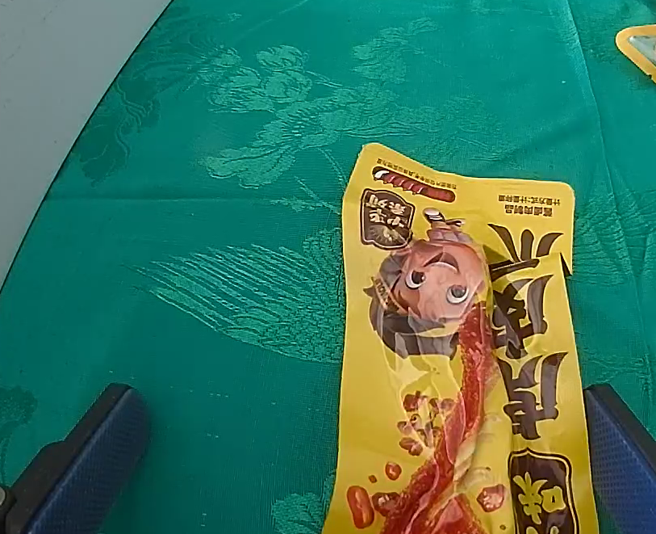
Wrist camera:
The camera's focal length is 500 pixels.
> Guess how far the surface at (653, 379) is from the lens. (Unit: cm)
10.9 cm.
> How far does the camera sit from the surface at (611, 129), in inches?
6.4 in.
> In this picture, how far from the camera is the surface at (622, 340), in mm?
116 mm.
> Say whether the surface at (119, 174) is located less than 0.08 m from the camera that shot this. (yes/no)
No.
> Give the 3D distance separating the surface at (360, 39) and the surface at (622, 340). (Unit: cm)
15.9 cm.
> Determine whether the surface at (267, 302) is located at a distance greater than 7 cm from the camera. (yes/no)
Yes.
